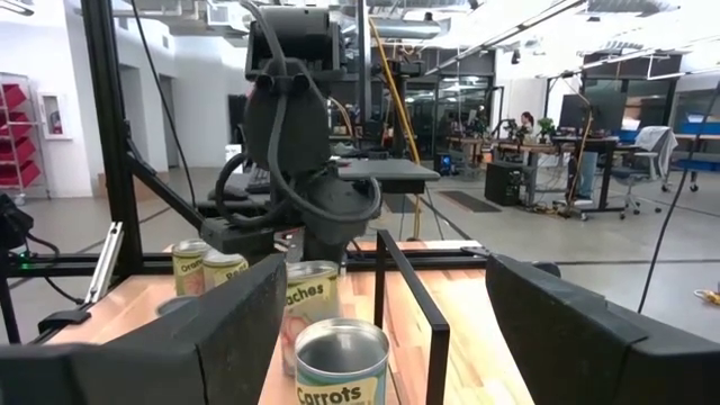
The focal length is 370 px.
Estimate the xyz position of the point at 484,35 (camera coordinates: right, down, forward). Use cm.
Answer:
(166.3, -221.4, 474.2)

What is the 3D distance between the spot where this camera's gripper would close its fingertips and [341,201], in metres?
0.213

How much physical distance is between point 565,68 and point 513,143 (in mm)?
1328

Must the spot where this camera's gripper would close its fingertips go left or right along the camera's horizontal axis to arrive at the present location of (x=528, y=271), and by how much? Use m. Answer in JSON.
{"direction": "right", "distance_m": 0.032}

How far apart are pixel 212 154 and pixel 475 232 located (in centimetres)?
371.6

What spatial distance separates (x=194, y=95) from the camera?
5.020m

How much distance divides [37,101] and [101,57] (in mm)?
5041

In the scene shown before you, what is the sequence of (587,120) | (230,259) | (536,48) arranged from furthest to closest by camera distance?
(536,48) > (587,120) > (230,259)

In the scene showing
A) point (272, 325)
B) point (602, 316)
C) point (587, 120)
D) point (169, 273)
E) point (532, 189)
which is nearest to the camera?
point (602, 316)

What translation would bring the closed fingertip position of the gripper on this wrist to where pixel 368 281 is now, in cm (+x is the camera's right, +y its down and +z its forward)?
(1.0, 12.7, 58.0)

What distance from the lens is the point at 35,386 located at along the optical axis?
0.116 ft

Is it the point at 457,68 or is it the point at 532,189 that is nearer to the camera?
the point at 532,189

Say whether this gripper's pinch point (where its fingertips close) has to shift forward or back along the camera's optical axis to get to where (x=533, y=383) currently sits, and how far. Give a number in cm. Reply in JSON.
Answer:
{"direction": "back", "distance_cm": 2.5}

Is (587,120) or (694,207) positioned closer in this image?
(587,120)

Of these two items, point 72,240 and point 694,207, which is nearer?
point 72,240

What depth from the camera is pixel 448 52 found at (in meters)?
5.022

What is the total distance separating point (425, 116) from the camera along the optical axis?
5194mm

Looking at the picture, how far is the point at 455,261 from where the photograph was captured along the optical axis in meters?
0.762

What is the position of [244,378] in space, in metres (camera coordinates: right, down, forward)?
(-0.024, 0.036, 0.076)

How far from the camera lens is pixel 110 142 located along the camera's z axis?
63.1 cm

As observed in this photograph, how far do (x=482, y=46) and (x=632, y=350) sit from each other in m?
5.502

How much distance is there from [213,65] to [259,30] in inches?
208.60

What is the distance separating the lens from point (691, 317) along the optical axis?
2141 mm

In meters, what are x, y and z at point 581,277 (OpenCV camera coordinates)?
(1.605, 0.522, 2.594)

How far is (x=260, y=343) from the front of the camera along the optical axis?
8.4 centimetres

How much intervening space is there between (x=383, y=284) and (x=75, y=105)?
17.433ft

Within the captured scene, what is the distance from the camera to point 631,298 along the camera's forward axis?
7.533 feet
